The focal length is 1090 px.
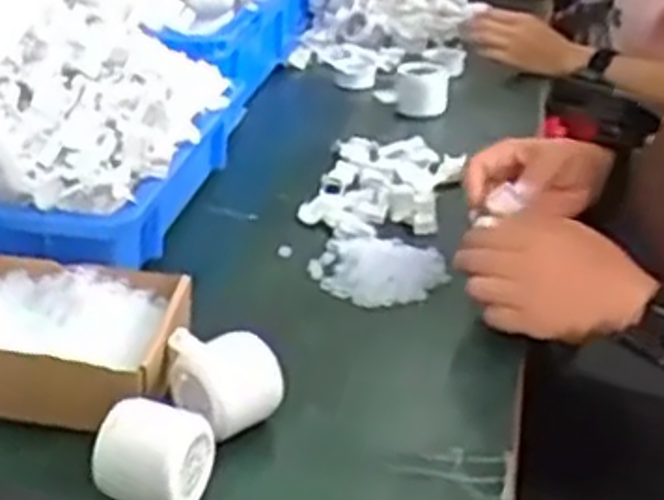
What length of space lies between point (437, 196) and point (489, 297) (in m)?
0.323

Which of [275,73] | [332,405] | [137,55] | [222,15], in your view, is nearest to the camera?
[332,405]

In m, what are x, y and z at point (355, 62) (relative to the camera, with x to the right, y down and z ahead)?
(0.033, -0.271, 1.576)

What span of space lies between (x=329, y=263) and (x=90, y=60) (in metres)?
0.273

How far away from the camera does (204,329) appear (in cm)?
80.5

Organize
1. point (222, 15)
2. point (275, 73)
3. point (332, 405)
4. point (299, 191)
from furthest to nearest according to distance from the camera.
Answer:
point (275, 73), point (222, 15), point (299, 191), point (332, 405)

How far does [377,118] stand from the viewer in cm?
135.3

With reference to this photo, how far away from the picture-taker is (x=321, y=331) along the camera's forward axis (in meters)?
0.848

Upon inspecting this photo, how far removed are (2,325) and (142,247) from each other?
177 millimetres

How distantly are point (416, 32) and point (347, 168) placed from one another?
0.619m

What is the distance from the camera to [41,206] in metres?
0.816

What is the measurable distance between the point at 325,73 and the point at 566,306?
2.633 ft

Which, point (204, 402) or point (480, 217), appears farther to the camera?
point (480, 217)

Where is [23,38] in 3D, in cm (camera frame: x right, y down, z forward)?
(-26.6, -18.2, 91.0)

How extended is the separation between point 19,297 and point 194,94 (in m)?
0.308

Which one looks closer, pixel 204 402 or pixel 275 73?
pixel 204 402

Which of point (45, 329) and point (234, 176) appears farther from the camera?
point (234, 176)

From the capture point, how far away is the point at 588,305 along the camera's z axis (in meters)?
0.809

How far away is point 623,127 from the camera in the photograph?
103.3cm

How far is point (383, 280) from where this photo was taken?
3.003ft

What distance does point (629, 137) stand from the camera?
1049mm

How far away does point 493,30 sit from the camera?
1580 millimetres

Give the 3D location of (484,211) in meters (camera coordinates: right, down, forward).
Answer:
(0.118, -0.031, 0.877)
